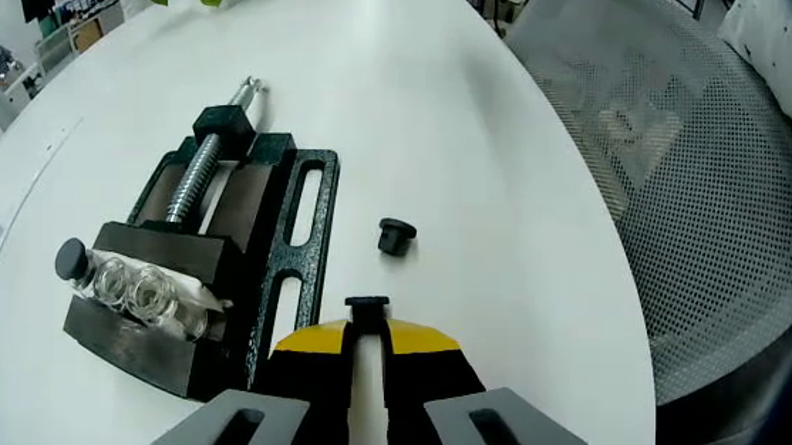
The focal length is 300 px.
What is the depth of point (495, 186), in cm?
17.5
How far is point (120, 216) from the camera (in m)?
0.168
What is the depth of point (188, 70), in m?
0.317
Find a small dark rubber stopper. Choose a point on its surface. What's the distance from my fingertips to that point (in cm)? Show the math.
Where the fingertips would meet: at (369, 334), depth ≈ 11.6 cm
Small dark rubber stopper: at (398, 232), depth ≈ 14.2 cm
Ahead = object depth − fingertip depth = 14.2 − 11.6 = 2.6 cm
Right of the fingertips ≈ 1.5 cm
Down from the fingertips ≈ -4.0 cm
Total distance = √(ahead² + right² + down²) = √(2.6² + 1.5² + (-4.0)²) = 5.0 cm
